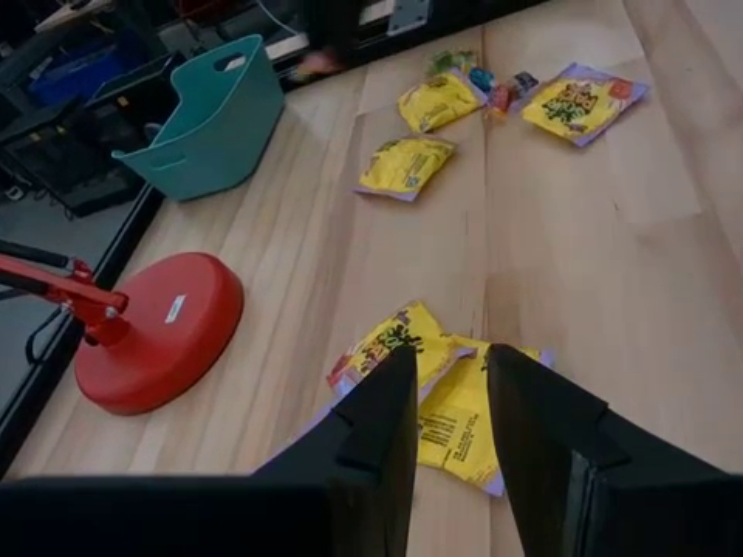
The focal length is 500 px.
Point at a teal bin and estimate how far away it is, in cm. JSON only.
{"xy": [202, 155], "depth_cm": 50.5}
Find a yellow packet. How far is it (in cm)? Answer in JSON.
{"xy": [446, 98], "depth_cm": 47.5}
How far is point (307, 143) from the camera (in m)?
0.543
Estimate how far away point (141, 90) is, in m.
2.197
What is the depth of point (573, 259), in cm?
31.4
